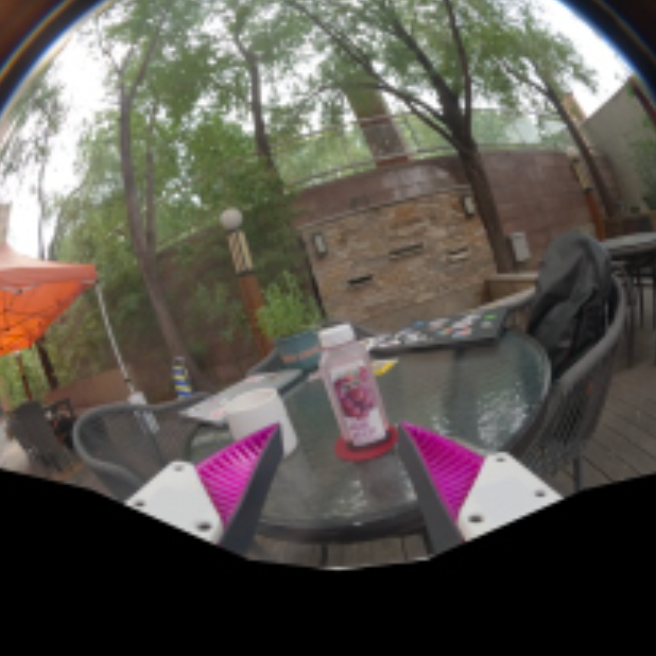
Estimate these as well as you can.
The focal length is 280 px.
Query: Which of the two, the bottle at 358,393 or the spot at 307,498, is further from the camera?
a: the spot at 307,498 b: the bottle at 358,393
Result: b
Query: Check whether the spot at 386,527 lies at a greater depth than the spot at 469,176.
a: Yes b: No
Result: b
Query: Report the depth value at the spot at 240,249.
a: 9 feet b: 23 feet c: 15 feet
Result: a
